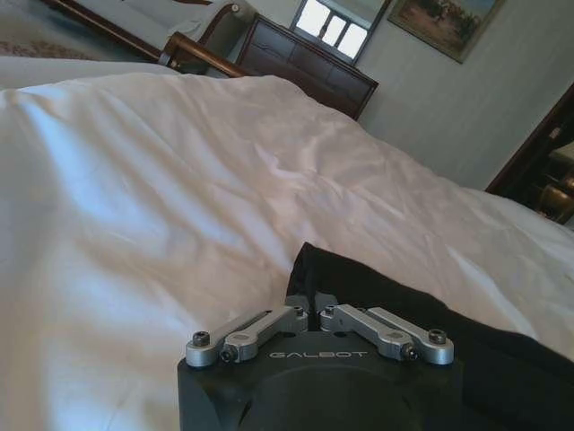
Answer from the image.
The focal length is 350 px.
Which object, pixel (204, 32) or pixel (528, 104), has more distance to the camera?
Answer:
pixel (528, 104)
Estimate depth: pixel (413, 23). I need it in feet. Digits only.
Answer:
10.2
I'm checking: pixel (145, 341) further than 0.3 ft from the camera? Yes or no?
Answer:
yes
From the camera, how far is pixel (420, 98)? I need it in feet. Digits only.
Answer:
10.9
